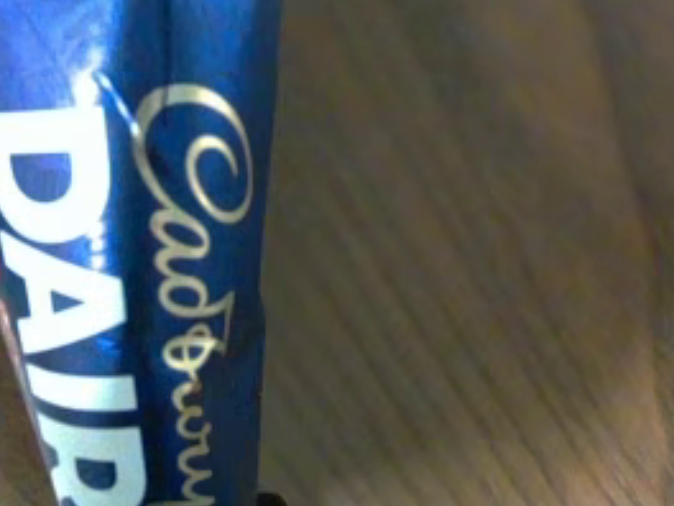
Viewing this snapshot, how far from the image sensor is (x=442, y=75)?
0.095 metres

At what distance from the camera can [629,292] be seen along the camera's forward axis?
0.115 m

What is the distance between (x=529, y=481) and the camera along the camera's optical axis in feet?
0.393

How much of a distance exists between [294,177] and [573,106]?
1.35 inches

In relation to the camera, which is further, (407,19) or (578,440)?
(578,440)

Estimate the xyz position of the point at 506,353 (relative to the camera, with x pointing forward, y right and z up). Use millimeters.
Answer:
(111, 21, -13)

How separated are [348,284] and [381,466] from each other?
26mm

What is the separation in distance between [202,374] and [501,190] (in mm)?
54

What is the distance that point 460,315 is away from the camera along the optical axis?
0.350ft

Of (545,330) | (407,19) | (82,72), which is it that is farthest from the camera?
(545,330)

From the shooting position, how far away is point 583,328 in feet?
0.375

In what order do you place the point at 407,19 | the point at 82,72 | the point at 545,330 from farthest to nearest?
1. the point at 545,330
2. the point at 407,19
3. the point at 82,72

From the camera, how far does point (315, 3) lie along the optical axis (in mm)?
87

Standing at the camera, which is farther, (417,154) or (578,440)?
(578,440)

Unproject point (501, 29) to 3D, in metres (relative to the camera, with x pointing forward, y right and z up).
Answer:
(0.096, 0.017, 0.025)

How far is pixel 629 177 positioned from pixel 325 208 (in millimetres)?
39

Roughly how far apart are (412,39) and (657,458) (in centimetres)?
7.2

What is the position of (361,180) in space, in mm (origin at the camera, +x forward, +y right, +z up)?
(95, 2, 8)

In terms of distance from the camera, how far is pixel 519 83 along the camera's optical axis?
0.099 meters

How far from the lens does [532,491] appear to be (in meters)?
0.121

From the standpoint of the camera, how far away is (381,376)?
105 mm
